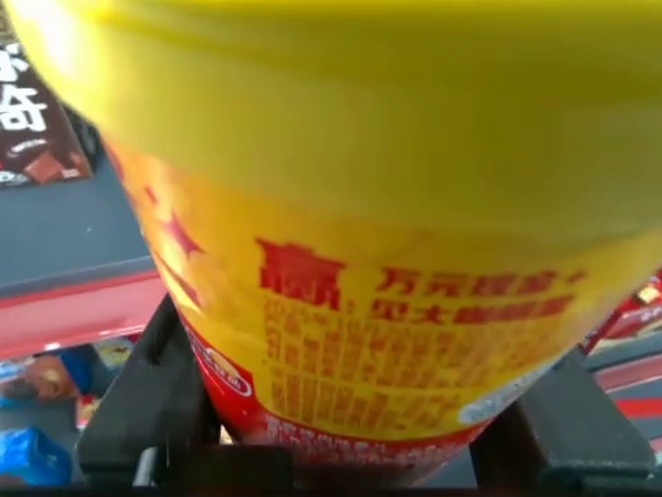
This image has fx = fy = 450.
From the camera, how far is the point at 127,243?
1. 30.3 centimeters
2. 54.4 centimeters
1

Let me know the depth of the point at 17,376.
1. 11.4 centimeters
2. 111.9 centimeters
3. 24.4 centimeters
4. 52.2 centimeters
4

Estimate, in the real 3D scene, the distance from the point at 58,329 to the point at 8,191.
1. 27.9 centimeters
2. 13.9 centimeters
2

